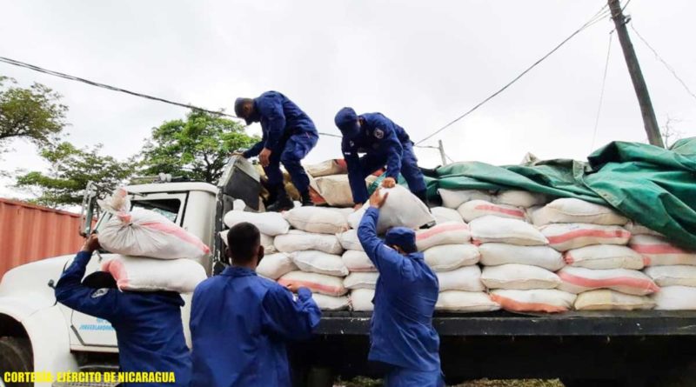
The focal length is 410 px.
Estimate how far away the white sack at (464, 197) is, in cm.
285.5
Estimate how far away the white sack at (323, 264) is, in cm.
274.2
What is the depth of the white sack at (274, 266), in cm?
280.9
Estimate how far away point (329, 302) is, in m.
2.674
